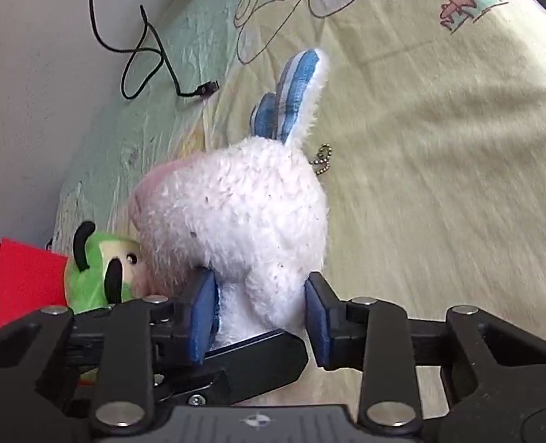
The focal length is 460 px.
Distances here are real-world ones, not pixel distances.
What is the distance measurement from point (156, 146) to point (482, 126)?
1.155 ft

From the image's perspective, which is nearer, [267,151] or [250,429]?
[250,429]

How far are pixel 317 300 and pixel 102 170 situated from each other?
1.816 ft

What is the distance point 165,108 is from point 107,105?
28.9cm

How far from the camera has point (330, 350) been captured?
3.95 inches

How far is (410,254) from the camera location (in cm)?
18.1

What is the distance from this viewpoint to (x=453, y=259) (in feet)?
0.537

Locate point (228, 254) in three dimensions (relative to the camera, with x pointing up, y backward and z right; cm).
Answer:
(-1.0, -13.1, -1.3)

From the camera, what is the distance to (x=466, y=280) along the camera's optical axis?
0.157 metres

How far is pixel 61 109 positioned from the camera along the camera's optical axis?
696 mm

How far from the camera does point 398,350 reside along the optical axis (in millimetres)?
78

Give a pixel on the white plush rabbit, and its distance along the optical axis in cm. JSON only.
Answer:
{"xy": [241, 217], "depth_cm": 13.2}

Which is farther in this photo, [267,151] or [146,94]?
[146,94]

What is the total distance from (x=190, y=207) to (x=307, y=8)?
8.36 inches

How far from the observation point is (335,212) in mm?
223

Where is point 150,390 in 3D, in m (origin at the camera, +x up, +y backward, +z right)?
(-0.026, -0.064, -0.018)

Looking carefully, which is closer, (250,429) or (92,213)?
(250,429)

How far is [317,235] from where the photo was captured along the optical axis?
13.8cm
